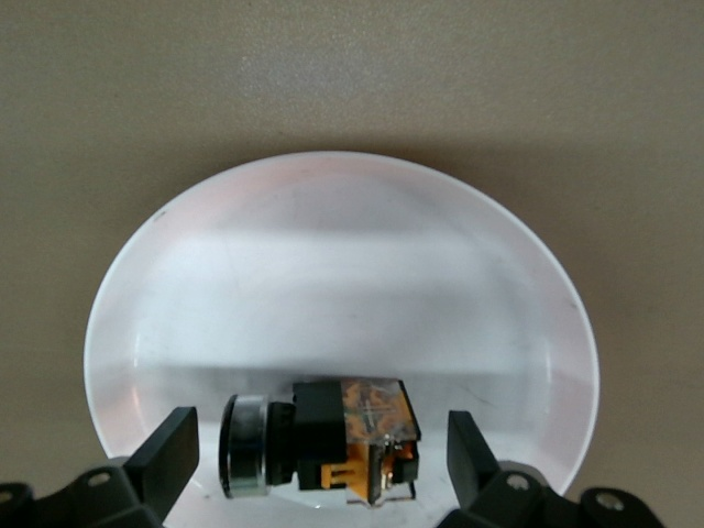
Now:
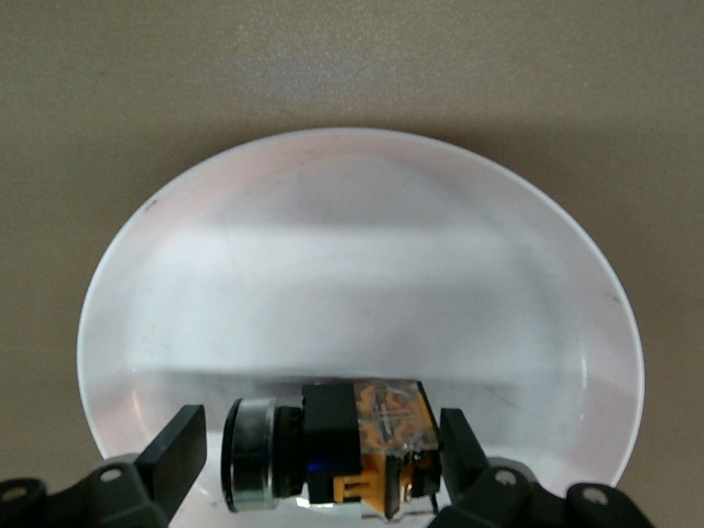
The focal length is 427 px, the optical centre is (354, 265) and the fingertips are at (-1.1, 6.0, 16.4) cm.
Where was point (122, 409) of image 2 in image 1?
[124, 405]
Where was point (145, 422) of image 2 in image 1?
[144, 417]
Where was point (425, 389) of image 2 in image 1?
[405, 387]
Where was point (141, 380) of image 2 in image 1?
[141, 377]
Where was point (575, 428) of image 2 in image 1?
[542, 422]
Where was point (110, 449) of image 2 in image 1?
[111, 441]
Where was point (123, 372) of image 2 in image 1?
[125, 370]
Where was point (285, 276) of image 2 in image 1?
[279, 282]
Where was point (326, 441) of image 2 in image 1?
[315, 432]
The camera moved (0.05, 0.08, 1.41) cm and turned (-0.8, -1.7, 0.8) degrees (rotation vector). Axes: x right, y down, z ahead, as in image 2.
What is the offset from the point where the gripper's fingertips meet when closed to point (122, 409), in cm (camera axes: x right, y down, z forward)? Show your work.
In image 1: (124, 405)
Lens distortion: small
Corrected for the turn = (124, 405) rotated by (0.8, 1.7, -0.8) degrees = (143, 399)
Parallax in x = 143 - 122 = 21 px
Pixels from centre = 143 - 354 = -211 px
Depth = (focal length * move right - pixels from centre * move ahead) / parallax = (427 * 0.05 - (-211) * 1.41) / 21 = (21.35 - (-297.51)) / 21 = 318.86 / 21 = 15.2 cm
Right of the camera ≈ -8.4 cm
Down from the camera ≈ 5.2 cm
Offset = (right, down, depth) - fingertips = (-8.4, 5.2, 15.2) - (-1.1, 6.0, 16.4) = (-7.3, -0.8, -1.2) cm
Would closing now pinch that exact spot? no
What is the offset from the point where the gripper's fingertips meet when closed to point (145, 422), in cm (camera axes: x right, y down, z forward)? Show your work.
In image 1: (144, 417)
Lens distortion: small
Corrected for the turn = (144, 417) rotated by (0.8, 1.7, -0.8) degrees = (163, 411)
Parallax in x = 163 - 145 = 18 px
Pixels from centre = 163 - 354 = -191 px
Depth = (focal length * move right - pixels from centre * move ahead) / parallax = (427 * 0.05 - (-191) * 1.41) / 18 = (21.35 - (-269.31)) / 18 = 290.66 / 18 = 16.1 cm
Right of the camera = (x - centre x) * depth / focal length = (145 - 354) * 16.1 / 427 = -7.9 cm
Down from the camera = (y - centre y) * depth / focal length = (422 - 265) * 16.1 / 427 = 5.9 cm
Offset = (right, down, depth) - fingertips = (-7.9, 5.9, 16.1) - (-1.1, 6.0, 16.4) = (-6.8, -0.1, -0.3) cm
Would closing now pinch that exact spot? no
